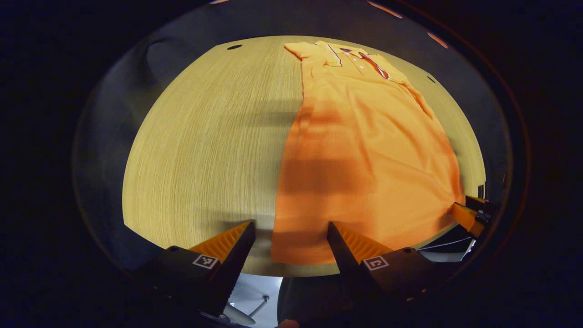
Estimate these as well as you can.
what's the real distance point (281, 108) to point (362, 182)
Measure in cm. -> Around 15.7 cm, point to point.
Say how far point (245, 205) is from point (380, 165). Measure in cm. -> About 17.2 cm apart.
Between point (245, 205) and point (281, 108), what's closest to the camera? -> Point (245, 205) is closer.
